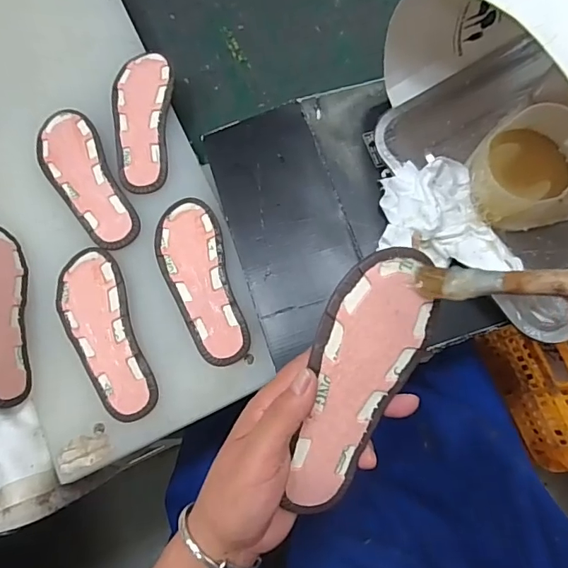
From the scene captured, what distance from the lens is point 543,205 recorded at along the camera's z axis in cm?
45.8

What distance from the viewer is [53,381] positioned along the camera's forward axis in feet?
1.555

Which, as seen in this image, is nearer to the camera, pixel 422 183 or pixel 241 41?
pixel 422 183

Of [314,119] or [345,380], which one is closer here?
[345,380]

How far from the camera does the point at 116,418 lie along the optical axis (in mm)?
458

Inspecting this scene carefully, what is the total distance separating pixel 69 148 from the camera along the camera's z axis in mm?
534

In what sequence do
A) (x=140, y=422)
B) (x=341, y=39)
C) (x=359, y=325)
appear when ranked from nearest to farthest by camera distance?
(x=359, y=325), (x=140, y=422), (x=341, y=39)

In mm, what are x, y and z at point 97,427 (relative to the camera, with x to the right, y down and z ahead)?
(-179, 137, 464)

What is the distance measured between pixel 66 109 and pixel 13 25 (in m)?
0.128

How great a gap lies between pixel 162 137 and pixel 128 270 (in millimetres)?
157

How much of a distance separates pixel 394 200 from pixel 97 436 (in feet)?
1.225

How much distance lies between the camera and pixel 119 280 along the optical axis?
489 mm

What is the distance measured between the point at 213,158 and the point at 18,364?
0.288 metres

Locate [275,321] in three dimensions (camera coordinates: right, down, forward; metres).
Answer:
(-0.008, 0.038, 0.489)

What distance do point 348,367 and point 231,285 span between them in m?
0.229

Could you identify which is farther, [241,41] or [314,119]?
[241,41]

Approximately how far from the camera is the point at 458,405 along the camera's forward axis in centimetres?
48.0

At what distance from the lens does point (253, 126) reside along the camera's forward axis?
0.541 metres

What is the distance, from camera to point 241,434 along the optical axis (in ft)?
0.936

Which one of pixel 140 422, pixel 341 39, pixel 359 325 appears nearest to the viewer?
pixel 359 325

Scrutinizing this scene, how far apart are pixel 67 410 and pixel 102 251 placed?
0.527 feet

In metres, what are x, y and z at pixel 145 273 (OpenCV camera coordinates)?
(-0.141, -0.011, 0.494)

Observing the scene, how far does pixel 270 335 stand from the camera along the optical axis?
48.4cm
